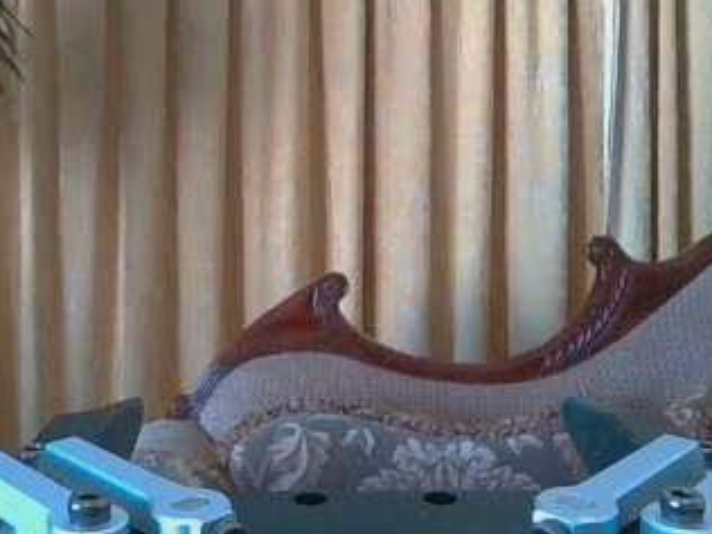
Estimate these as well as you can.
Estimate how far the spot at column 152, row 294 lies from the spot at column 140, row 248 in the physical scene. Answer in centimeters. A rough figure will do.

About 13 cm apart.

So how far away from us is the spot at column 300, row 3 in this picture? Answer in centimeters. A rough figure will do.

The depth is 233 cm.

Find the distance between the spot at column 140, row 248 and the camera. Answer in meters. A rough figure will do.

Its depth is about 2.41 m.

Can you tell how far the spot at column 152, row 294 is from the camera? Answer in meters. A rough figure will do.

It's about 2.43 m away.

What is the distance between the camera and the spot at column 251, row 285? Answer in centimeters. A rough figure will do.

About 242 cm.

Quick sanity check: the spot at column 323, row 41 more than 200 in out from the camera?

No

